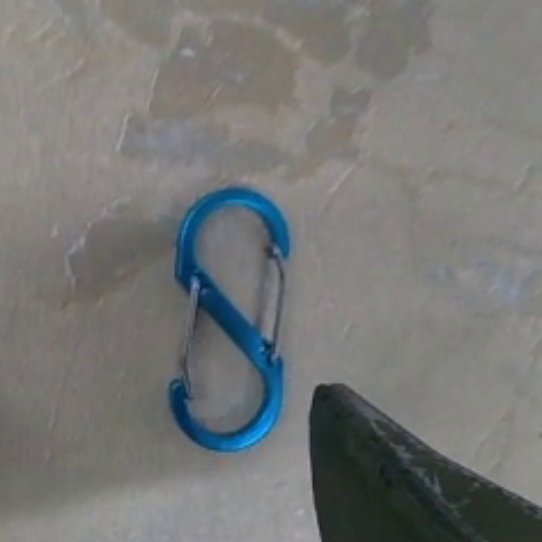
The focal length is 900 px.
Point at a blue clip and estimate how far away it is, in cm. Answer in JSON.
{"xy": [205, 295], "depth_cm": 17.7}
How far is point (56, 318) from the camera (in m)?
0.17
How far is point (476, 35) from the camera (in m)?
0.19
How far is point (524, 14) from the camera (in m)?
0.19
